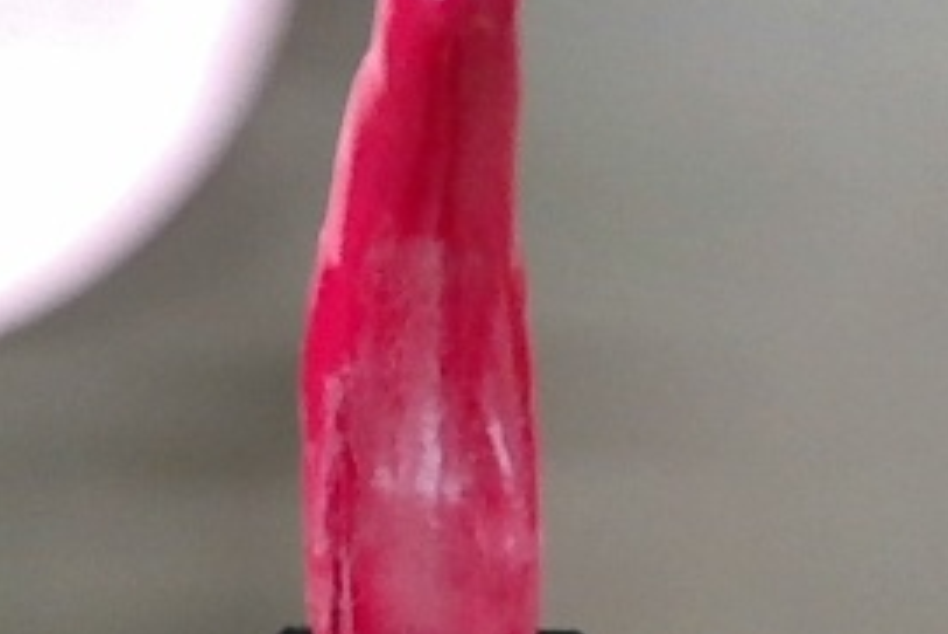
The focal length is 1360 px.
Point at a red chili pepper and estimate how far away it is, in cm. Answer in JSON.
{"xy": [418, 341], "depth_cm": 13.5}
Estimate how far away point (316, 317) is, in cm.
14.2
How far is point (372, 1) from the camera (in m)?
0.260
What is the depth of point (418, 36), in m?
0.129
